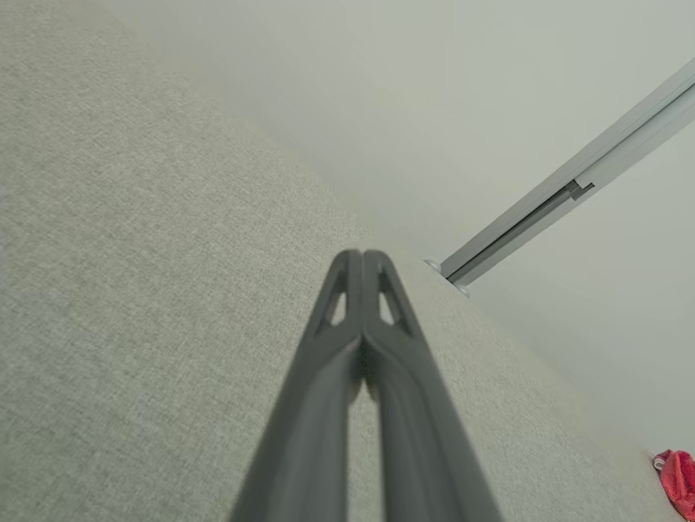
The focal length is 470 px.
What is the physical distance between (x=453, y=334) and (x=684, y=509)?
1.124ft

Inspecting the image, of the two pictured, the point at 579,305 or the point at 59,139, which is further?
the point at 579,305

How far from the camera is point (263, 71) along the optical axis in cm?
65.7

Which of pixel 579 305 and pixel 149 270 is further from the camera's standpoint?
pixel 579 305

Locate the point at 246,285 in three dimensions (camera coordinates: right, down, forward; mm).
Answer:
(-55, 13, 262)

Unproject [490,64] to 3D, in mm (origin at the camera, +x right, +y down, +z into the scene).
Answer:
(192, -262, 594)

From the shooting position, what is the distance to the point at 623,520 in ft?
1.23

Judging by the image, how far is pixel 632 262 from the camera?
2.320ft

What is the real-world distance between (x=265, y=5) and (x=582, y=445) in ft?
2.08

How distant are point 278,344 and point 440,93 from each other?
0.50 m

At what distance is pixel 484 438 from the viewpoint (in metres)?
0.31

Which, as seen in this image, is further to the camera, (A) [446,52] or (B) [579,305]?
(B) [579,305]

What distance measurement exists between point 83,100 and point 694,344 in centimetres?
92.9

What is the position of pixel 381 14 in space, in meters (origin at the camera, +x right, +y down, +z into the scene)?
(0.045, -0.322, 0.587)

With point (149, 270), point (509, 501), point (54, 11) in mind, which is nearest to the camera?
point (149, 270)

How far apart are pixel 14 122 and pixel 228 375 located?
16.5 cm

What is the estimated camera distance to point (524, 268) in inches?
29.54

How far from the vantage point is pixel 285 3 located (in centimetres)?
60.3

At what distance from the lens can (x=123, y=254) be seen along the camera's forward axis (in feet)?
0.74

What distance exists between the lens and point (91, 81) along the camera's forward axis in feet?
0.96

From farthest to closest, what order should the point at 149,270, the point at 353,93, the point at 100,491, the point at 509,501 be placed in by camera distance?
1. the point at 353,93
2. the point at 509,501
3. the point at 149,270
4. the point at 100,491

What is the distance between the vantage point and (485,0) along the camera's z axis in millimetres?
556

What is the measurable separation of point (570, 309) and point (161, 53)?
0.71m
